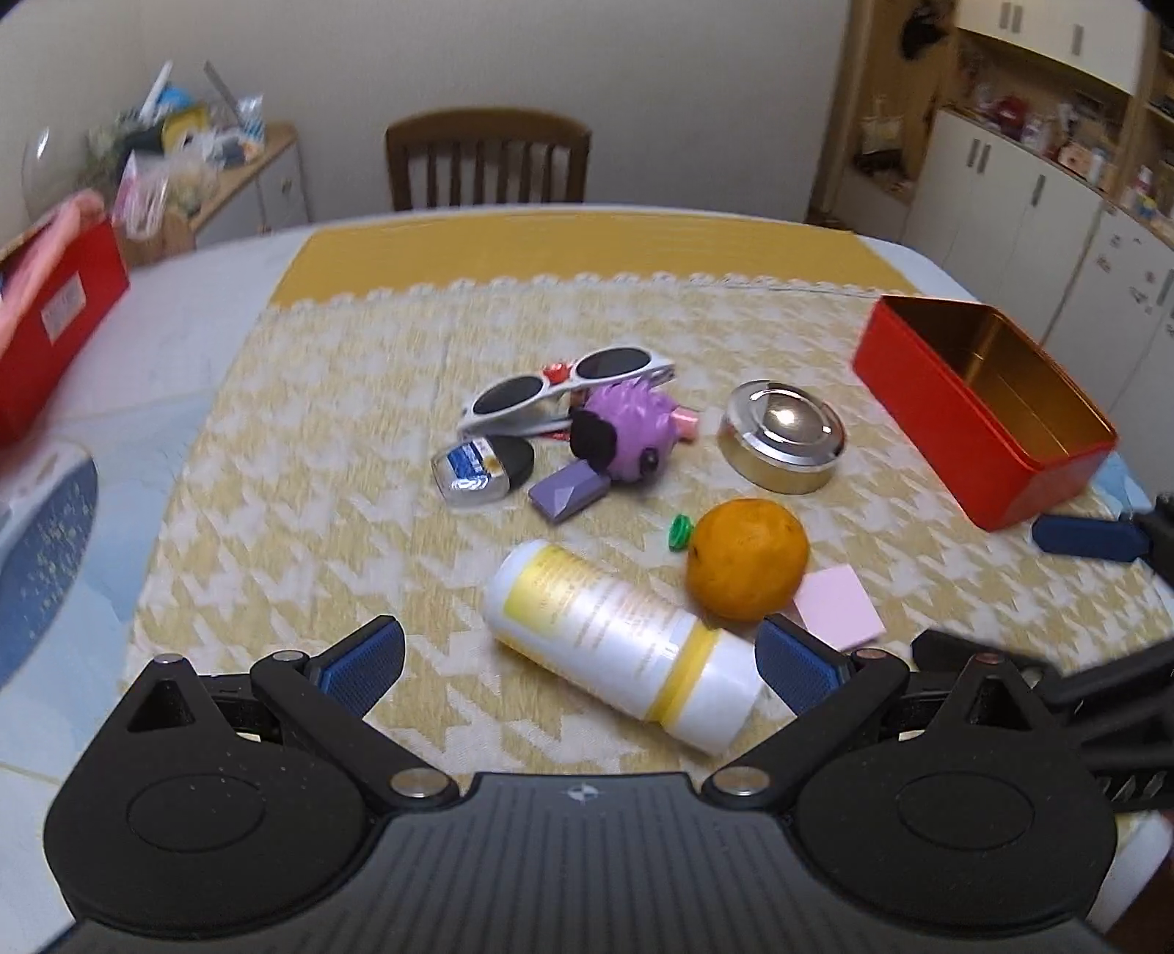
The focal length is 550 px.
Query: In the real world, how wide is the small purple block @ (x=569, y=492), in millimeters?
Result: 23
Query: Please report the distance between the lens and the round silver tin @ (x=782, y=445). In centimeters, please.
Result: 28.2
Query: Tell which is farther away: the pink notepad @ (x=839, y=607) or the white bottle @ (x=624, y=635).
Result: pink notepad
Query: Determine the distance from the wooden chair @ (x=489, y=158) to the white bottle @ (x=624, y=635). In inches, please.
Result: 44.8
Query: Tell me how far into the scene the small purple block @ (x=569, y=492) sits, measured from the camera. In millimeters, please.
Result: 263
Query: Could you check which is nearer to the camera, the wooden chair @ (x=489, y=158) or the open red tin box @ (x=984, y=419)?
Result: open red tin box
